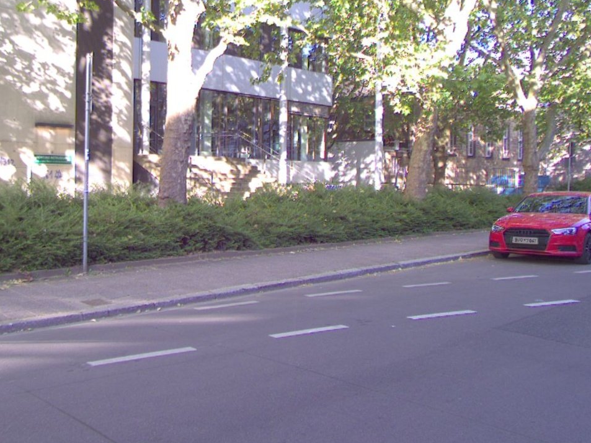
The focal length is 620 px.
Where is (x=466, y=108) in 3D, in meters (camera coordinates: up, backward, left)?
(8.01, -47.92, -12.17)

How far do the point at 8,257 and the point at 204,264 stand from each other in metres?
3.24

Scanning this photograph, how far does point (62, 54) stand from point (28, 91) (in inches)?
62.8

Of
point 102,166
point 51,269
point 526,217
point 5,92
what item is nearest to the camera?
point 51,269

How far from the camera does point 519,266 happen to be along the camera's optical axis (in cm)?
1260

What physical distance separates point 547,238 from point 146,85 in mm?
13184

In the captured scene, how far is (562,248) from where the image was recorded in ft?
43.5

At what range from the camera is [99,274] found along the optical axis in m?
8.88

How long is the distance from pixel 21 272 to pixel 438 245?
978 cm

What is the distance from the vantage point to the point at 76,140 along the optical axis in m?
17.5

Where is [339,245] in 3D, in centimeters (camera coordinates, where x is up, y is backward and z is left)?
(-49, -1394, -90)

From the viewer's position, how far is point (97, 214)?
1002 cm

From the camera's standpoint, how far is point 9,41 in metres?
15.6

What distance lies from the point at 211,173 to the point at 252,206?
7.89 metres

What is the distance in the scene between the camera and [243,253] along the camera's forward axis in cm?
1175

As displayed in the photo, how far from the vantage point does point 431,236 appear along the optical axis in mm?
16788

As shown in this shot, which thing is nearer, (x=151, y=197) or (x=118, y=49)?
(x=151, y=197)

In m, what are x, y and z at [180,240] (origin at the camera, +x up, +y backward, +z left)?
(-0.32, -10.76, 2.03)

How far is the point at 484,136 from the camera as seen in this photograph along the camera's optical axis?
5098 centimetres

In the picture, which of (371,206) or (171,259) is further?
(371,206)

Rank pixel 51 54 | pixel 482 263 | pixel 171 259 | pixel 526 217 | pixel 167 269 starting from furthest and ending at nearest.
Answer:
pixel 51 54
pixel 526 217
pixel 482 263
pixel 171 259
pixel 167 269

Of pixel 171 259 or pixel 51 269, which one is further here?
pixel 171 259

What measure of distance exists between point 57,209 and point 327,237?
6.38 meters
